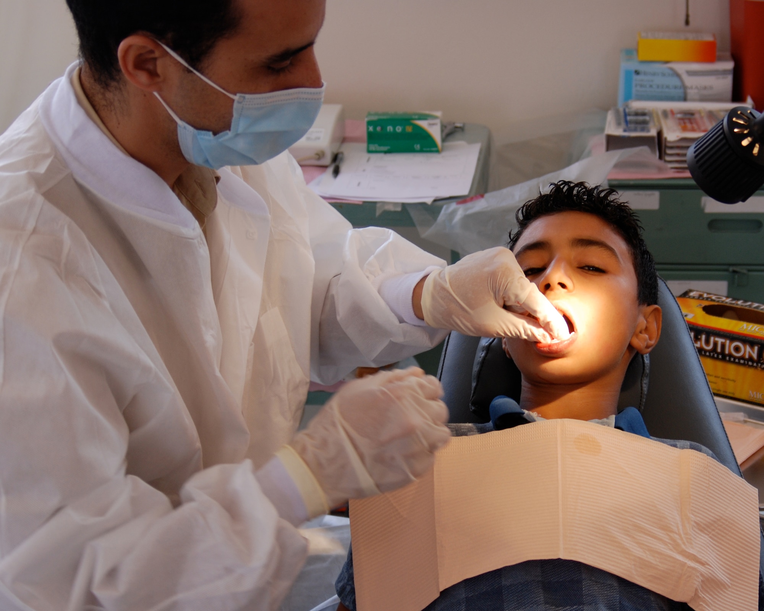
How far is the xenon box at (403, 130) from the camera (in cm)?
247.7
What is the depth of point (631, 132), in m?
2.258
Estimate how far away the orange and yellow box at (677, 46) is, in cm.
244.1
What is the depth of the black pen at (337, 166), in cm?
245.5
